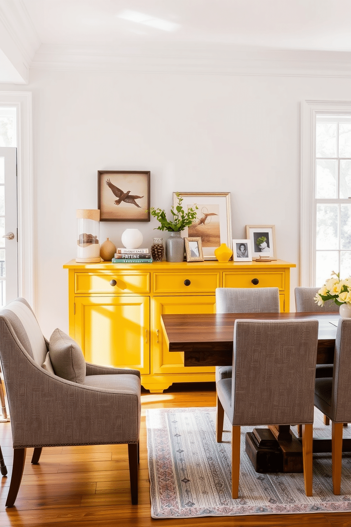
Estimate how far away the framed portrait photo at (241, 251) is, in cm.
389.3
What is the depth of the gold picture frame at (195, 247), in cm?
377.7
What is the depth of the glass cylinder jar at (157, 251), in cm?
378.3
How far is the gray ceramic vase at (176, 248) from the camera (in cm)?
372.3
